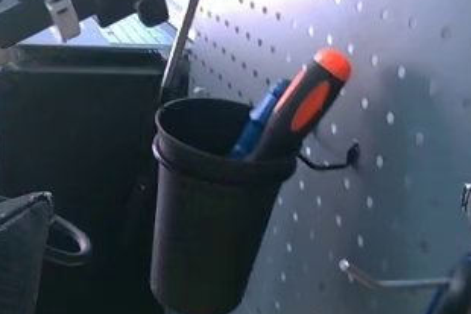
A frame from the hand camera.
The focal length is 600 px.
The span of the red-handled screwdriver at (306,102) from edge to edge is 2.3 centimeters.
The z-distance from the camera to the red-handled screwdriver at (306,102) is 31.4 centimeters.
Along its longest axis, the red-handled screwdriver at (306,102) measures 6.8 centimeters.
